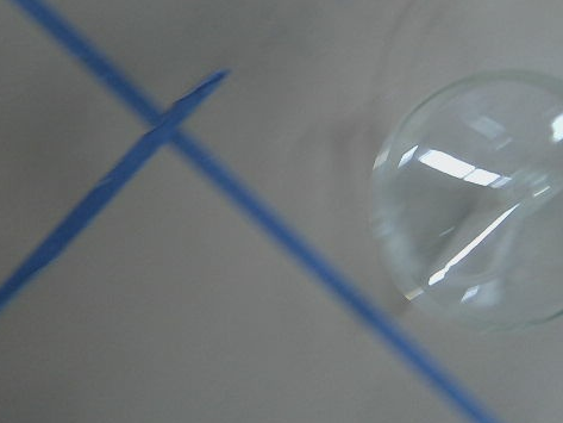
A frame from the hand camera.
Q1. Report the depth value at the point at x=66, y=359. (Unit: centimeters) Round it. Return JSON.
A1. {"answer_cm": 24}

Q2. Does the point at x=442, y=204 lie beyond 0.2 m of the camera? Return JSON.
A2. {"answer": true}

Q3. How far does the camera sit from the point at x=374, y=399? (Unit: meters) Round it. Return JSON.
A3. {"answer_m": 0.28}

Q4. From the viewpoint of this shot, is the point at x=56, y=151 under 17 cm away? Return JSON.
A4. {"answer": false}

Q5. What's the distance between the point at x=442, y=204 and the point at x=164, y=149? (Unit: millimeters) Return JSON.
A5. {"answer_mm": 147}

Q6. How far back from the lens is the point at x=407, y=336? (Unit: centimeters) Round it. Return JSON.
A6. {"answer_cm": 29}

